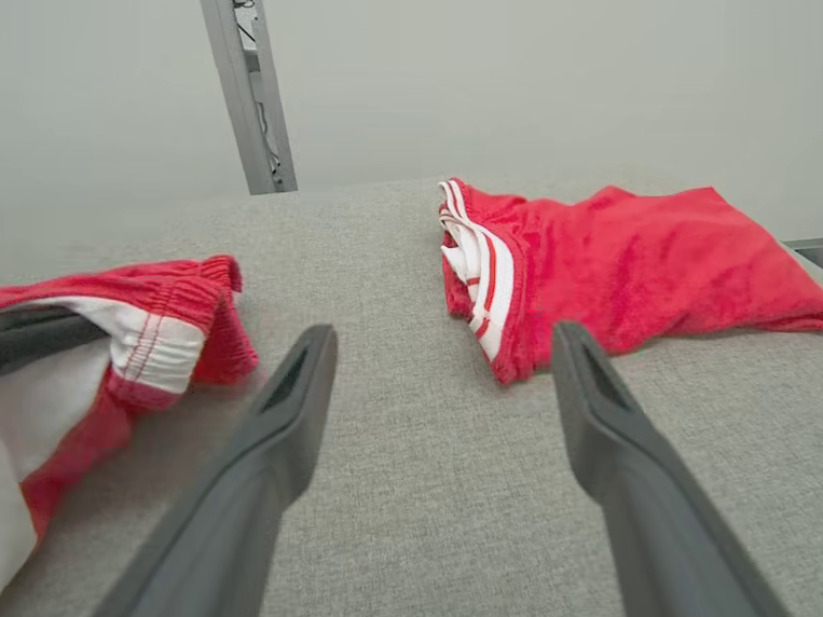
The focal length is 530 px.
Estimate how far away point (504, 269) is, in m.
0.260
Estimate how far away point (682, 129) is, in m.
0.812
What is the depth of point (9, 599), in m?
0.173
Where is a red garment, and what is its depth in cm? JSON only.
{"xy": [649, 266], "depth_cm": 28.7}
